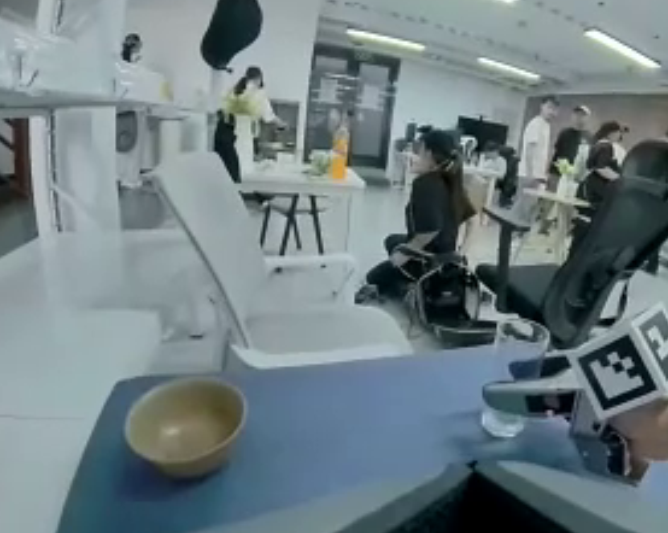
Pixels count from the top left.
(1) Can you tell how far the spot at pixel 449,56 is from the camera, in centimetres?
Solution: Its depth is about 460.4cm.
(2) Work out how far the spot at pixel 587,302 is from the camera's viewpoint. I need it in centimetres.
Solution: Approximately 106.5cm.
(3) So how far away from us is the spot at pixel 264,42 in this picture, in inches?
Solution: It's about 169.3in away.
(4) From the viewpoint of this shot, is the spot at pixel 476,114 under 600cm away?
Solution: yes
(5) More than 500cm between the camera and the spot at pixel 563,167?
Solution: no
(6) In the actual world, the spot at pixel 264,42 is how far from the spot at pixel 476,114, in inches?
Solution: Roughly 116.0in.
